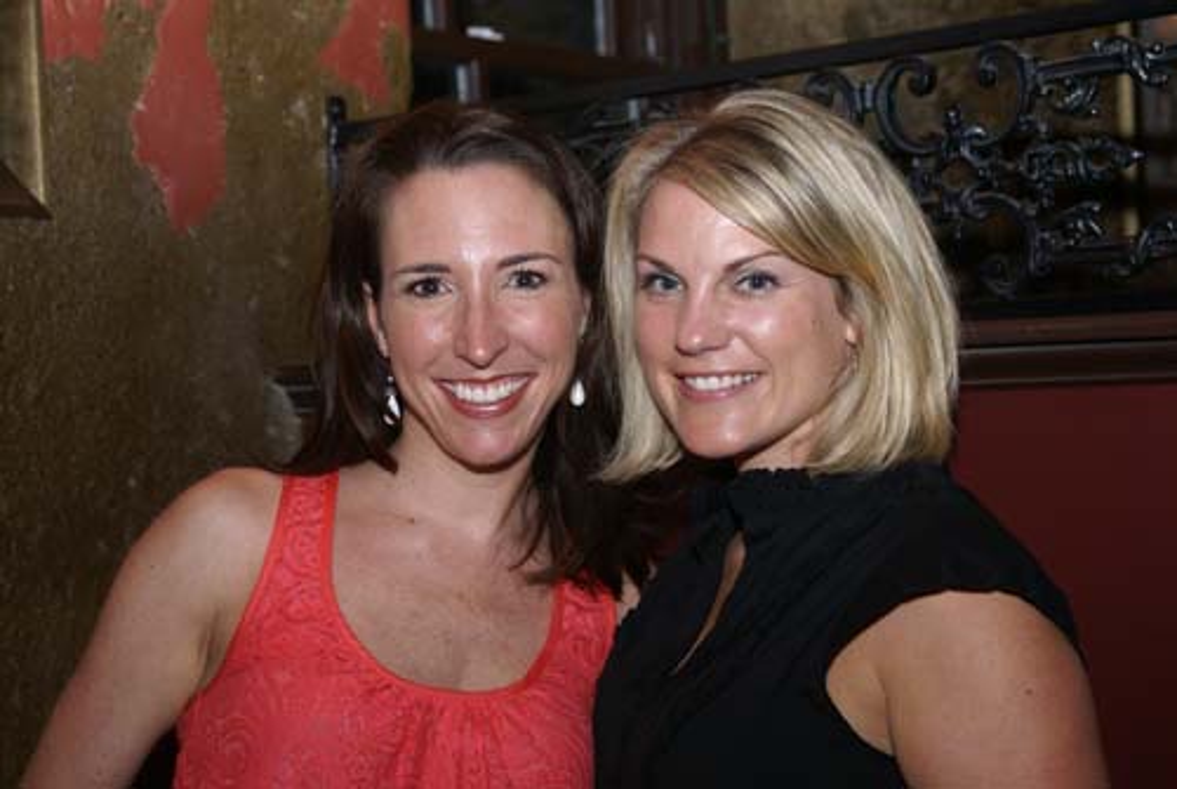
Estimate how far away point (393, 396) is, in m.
1.48
